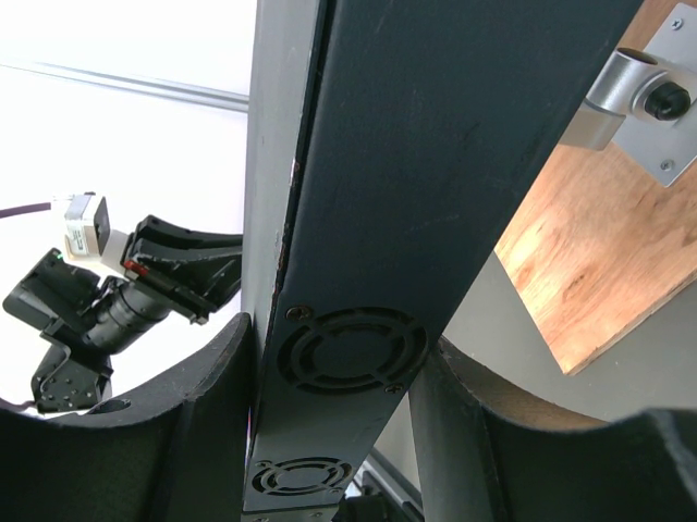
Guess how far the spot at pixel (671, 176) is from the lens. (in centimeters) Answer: 30.9 centimetres
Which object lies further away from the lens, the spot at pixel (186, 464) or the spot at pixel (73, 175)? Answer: The spot at pixel (73, 175)
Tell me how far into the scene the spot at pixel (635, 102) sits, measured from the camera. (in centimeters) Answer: 28.4 centimetres
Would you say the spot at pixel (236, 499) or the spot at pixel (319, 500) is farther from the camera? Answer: The spot at pixel (319, 500)
